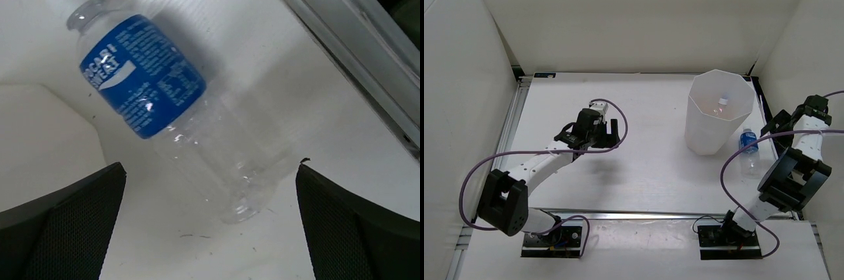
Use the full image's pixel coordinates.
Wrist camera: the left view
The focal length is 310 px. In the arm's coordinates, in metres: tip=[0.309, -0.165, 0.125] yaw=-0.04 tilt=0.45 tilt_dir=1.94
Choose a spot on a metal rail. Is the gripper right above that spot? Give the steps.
Metal rail: pixel (362, 43)
Where the gripper would land: (240, 91)
Error right in the image ≈ 0.087 m
Error up in the image ≈ 0.042 m
Image right, in the arm's axes = (cos(yaw), sin(yaw)) = (cos(-0.04), sin(-0.04)) = (0.999, -0.040)
Image up, in the arm's axes = (-sin(yaw), cos(yaw)) = (0.040, 0.999)
Move = error right * image right + error up * image up = 0.087 * (0.999, -0.040) + 0.042 * (0.040, 0.999) = (0.089, 0.038) m
Target = tip + move = (0.309, -0.165) + (0.089, 0.038) = (0.398, -0.127) m
Length of the move = sqrt(0.089^2 + 0.038^2) = 0.097 m
Lined up (within 0.02 m)? 0.097 >= 0.02, so no
